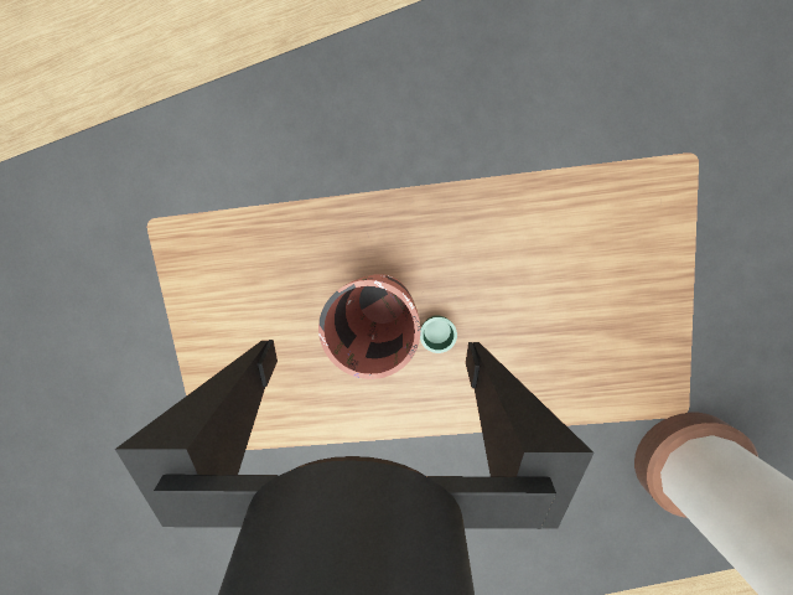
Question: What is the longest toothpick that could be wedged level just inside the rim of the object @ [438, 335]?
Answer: about 25 millimeters

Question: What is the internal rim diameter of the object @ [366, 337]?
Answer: about 53 millimeters

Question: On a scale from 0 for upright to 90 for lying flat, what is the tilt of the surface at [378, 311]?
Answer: about 90 deg

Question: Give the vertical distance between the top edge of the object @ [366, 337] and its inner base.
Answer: about 88 millimeters

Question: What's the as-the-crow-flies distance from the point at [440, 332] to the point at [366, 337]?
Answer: about 69 millimeters

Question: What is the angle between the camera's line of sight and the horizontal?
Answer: about 79 deg

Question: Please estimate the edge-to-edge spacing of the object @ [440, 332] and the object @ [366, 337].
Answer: about 14 millimeters

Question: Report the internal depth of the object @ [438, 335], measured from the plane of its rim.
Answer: about 12 millimeters

